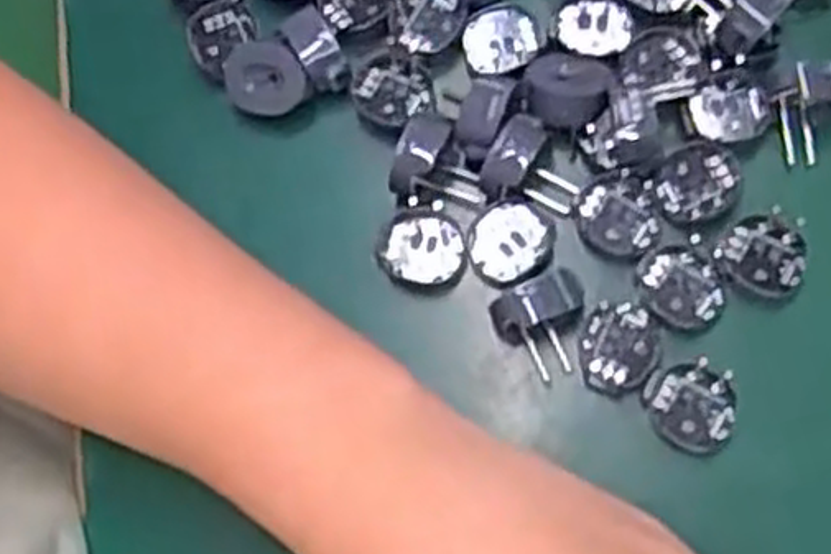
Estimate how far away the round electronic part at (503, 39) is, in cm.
40.7
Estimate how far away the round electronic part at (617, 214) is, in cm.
38.4
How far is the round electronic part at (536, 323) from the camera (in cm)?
37.1
